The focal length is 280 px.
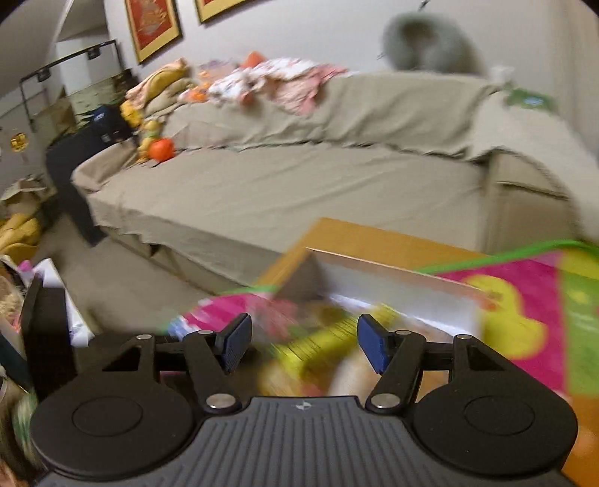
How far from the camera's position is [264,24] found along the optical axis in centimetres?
108.8

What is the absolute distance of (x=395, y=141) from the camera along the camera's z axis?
0.93 m

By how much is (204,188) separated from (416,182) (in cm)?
71.4

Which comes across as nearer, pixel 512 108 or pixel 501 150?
pixel 501 150

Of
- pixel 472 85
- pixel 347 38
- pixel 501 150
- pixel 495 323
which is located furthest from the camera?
pixel 347 38

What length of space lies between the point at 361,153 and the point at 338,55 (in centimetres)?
57.6

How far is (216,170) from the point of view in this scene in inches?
42.02

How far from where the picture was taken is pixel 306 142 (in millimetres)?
1147

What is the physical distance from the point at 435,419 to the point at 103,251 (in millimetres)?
2336

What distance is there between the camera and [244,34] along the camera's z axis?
117.5 centimetres

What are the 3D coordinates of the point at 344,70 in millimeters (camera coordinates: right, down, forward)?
(169, -753, 965)

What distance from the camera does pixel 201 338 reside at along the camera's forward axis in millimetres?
89

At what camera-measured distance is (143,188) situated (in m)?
1.20

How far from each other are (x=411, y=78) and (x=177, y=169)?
111.3 cm

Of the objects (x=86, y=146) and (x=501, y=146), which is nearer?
(x=501, y=146)

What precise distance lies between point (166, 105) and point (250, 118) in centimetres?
80.0

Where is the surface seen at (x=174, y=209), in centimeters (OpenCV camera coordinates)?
(-46.7, -16.1, 92.9)

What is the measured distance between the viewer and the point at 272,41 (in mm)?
1135

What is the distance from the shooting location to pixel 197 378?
0.07 metres

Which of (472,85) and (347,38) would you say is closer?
(472,85)

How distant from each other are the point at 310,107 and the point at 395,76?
37.1cm

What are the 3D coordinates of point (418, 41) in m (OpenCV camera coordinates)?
(0.449, -0.827, 0.783)

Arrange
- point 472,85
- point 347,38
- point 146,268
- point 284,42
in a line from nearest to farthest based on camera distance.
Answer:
point 472,85
point 347,38
point 284,42
point 146,268
